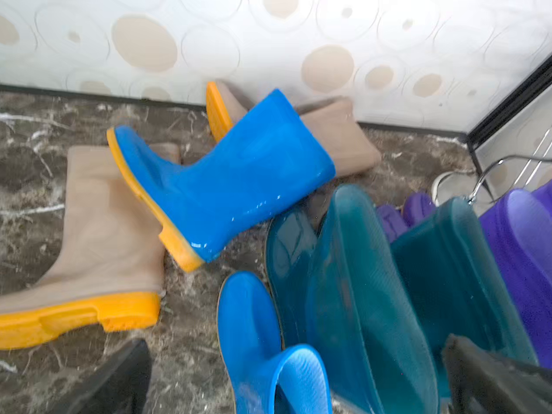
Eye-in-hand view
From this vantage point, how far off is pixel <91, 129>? The camera is 21.4 inches from pixel <91, 129>.
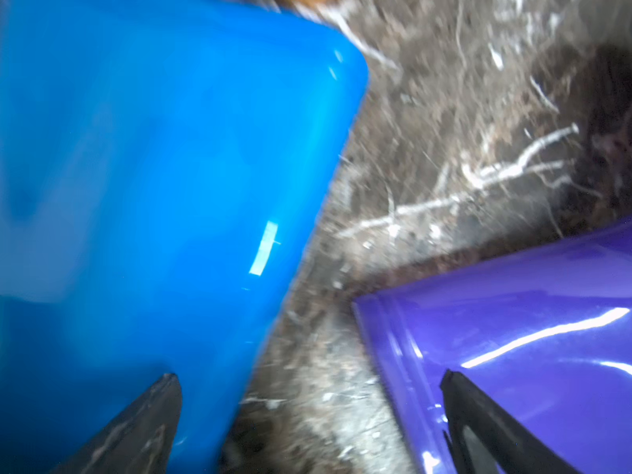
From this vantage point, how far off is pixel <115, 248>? The camera is 4.2 inches from pixel <115, 248>.
